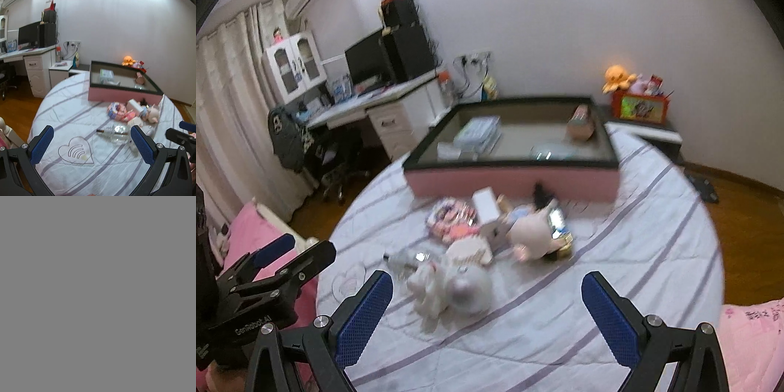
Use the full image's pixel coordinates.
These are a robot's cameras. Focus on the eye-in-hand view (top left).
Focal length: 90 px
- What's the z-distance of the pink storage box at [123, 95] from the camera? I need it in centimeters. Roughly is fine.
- 28 centimeters.
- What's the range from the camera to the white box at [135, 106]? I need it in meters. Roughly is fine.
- 0.24 meters.
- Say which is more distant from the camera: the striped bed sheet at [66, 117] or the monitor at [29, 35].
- The monitor.
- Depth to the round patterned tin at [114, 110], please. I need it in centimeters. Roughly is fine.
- 23 centimeters.
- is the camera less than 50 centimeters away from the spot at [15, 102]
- No.
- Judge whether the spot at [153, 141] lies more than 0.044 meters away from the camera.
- Yes.
